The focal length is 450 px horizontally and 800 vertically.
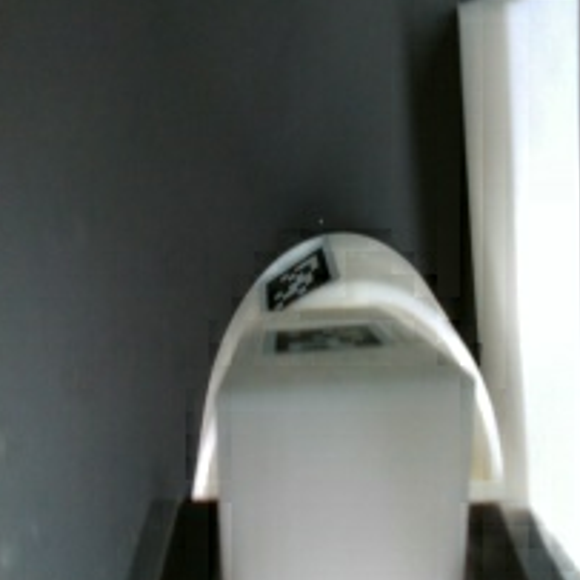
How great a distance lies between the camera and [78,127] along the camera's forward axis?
0.476 feet

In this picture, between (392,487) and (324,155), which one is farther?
(324,155)

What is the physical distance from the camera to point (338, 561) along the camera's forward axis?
0.241 ft

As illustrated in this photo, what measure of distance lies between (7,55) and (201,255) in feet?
0.22

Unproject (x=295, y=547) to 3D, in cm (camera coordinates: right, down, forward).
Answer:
(0.1, 2.4, 7.3)

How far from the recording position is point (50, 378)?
0.523ft

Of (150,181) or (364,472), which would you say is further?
(150,181)

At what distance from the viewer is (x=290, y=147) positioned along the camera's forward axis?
5.94 inches

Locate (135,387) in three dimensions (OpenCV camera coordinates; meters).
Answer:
(-0.055, 0.019, 0.162)

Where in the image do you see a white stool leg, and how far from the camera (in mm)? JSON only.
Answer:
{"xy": [347, 435], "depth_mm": 72}

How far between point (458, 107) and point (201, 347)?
101 mm

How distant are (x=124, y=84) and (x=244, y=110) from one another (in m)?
0.04

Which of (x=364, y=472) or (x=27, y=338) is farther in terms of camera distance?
(x=27, y=338)

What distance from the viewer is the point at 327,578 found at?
0.07 m

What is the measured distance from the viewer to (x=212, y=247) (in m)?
0.15

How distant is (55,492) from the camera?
0.17 m

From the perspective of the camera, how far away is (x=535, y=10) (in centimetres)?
11.9

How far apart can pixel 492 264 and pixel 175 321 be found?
0.354 feet
